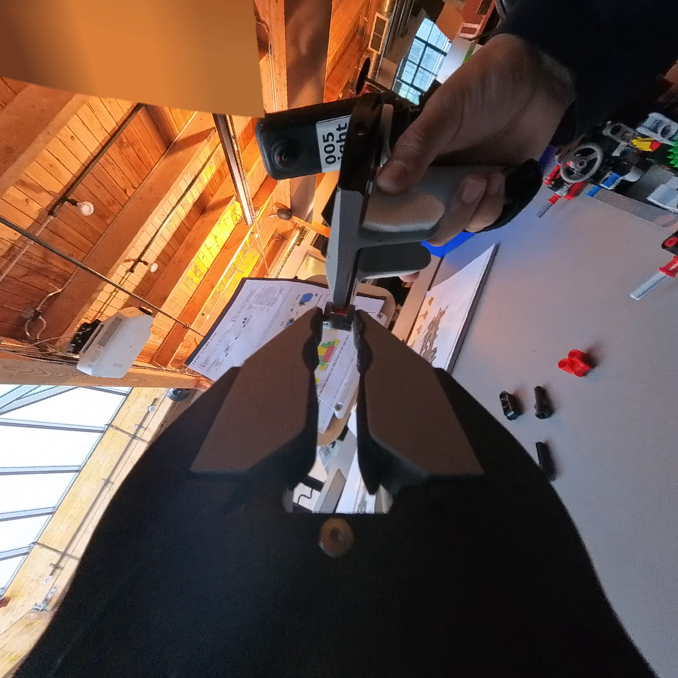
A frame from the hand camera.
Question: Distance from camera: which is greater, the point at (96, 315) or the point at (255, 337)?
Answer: the point at (96, 315)

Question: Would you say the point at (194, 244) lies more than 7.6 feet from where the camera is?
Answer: yes

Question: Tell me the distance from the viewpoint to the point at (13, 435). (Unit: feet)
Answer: about 15.3 feet

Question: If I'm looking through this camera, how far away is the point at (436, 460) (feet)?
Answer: about 0.2 feet

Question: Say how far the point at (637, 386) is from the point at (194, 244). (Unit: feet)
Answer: about 17.2 feet

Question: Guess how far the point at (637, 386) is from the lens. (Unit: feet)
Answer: about 0.5 feet

